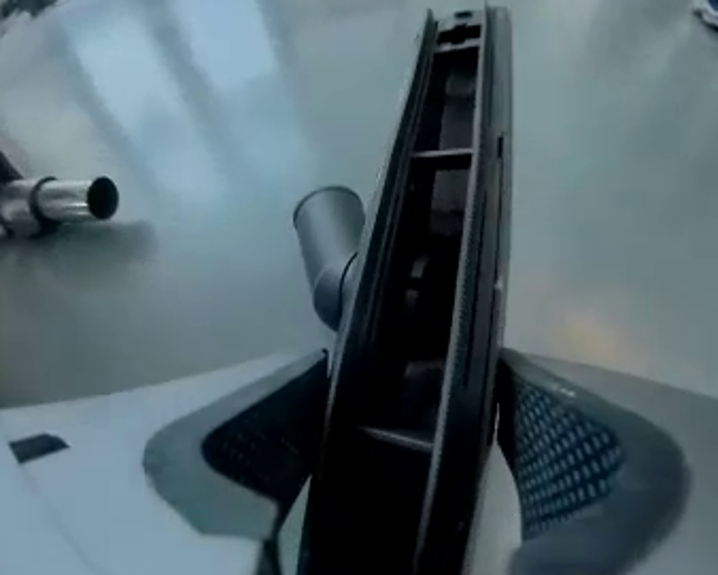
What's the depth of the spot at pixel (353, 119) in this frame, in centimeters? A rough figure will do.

23 cm

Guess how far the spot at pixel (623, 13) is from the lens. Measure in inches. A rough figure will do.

12 in

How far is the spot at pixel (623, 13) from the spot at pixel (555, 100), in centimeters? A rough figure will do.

44 cm

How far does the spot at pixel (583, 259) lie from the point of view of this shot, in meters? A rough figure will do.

0.16 m

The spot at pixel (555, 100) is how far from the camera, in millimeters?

214 mm

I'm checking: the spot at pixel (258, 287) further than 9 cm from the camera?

yep

